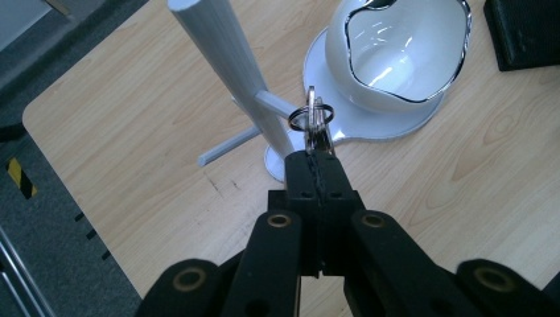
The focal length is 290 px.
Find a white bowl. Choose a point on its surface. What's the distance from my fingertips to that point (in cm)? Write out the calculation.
Where the fingertips would meet: pixel (304, 177), depth ≈ 11.4 cm
White bowl: pixel (395, 46), depth ≈ 33.8 cm
Ahead = object depth − fingertip depth = 33.8 − 11.4 = 22.4 cm
Right of the fingertips ≈ 12.7 cm
Down from the fingertips ≈ -14.0 cm
Distance = √(ahead² + right² + down²) = √(22.4² + 12.7² + (-14.0)²) = 29.3 cm
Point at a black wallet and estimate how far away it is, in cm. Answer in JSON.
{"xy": [523, 20], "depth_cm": 32.5}
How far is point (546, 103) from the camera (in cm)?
32.0
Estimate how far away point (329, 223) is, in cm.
7.9
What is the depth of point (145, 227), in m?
0.348
